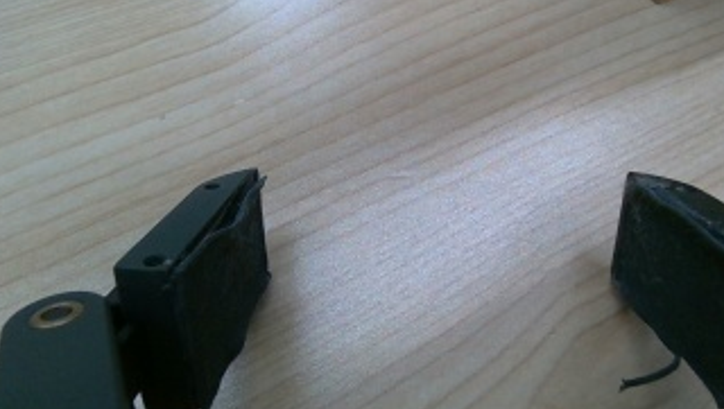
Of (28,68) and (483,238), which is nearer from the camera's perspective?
(483,238)

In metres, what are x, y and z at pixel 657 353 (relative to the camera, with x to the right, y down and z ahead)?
(0.059, 0.030, 0.095)

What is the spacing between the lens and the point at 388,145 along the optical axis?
11.9cm

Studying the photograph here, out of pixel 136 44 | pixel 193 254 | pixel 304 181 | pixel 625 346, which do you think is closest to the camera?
pixel 193 254

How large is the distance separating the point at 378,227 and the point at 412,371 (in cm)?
3.1

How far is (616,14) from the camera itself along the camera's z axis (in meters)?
0.133

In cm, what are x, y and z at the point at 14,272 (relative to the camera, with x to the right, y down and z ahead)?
(-7.4, 1.4, 10.9)

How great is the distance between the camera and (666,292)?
7.6 centimetres

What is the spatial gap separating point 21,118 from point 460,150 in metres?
0.110

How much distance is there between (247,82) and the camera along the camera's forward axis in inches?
5.08

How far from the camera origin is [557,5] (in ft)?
0.446

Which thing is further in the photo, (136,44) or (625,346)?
(136,44)

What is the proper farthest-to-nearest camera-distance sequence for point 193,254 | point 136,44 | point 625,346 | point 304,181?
point 136,44 > point 304,181 > point 625,346 > point 193,254

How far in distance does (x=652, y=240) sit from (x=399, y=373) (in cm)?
5.2

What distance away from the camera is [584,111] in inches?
4.72

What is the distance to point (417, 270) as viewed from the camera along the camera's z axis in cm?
10.5

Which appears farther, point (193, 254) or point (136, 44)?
point (136, 44)

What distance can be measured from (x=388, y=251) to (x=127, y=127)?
0.072 m

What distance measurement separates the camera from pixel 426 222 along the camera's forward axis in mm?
109

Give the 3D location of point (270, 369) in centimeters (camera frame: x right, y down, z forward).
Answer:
(-1.8, 3.2, 9.8)

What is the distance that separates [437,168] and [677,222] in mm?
54

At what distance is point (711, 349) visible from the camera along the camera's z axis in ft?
0.220

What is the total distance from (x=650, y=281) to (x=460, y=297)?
36mm
